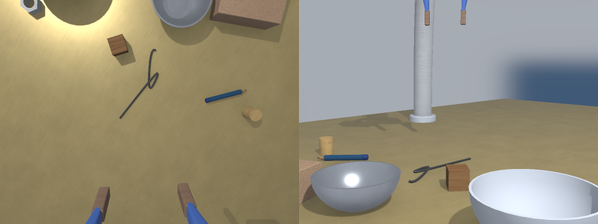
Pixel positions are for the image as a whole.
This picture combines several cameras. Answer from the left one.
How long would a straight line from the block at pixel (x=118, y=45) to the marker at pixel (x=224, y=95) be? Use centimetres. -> 26
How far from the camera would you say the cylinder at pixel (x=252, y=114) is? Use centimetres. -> 40
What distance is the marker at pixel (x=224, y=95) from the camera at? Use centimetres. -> 41
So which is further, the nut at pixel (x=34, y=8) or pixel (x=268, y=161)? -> pixel (x=268, y=161)
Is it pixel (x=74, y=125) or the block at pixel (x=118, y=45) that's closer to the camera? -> block at pixel (x=118, y=45)
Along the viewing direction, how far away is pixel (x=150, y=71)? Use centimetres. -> 40
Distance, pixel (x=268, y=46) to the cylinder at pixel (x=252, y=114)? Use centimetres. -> 16
